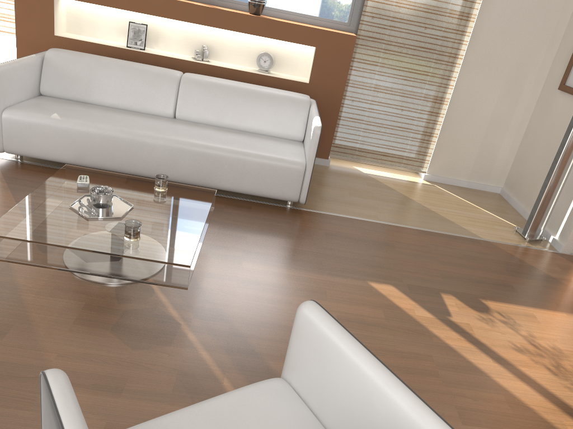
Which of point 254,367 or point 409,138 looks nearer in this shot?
point 254,367

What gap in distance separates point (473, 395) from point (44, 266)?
78.5 inches

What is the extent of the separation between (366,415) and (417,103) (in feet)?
12.5

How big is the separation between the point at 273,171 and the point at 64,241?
65.8 inches

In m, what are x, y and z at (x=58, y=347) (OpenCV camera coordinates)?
(-0.93, 0.54, 2.02)

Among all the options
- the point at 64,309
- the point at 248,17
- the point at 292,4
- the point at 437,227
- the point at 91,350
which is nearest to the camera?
the point at 91,350

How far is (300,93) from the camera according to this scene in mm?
4490

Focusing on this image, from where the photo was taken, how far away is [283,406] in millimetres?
1457

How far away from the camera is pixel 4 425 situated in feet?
5.45

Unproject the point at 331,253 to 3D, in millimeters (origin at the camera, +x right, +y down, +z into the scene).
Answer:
(289, 250, 3184)

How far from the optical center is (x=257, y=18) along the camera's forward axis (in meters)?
4.22

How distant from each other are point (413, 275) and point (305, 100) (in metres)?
1.70

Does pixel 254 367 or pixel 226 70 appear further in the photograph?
pixel 226 70

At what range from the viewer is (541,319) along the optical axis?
293cm

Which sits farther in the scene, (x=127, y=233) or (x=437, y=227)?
(x=437, y=227)

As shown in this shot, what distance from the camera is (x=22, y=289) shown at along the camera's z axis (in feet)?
7.56

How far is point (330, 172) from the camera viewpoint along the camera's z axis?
15.1ft

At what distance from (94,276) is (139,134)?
1.30 meters

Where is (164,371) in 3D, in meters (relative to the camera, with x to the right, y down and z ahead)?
(-0.49, 0.64, 2.01)

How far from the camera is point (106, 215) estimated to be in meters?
2.47

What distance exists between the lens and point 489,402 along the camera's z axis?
7.21 feet

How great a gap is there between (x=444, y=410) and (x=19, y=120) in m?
3.16

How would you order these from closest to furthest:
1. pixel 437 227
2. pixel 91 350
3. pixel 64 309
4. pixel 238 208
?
pixel 91 350, pixel 64 309, pixel 238 208, pixel 437 227
